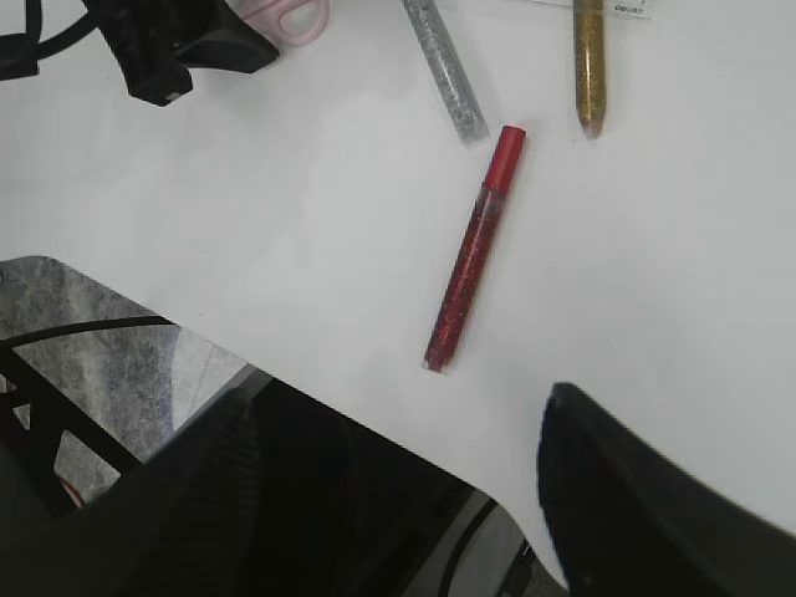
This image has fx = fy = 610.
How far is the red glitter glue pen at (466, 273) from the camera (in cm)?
30.7
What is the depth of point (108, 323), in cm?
37.5
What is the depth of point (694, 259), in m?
0.29
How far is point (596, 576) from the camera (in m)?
0.09
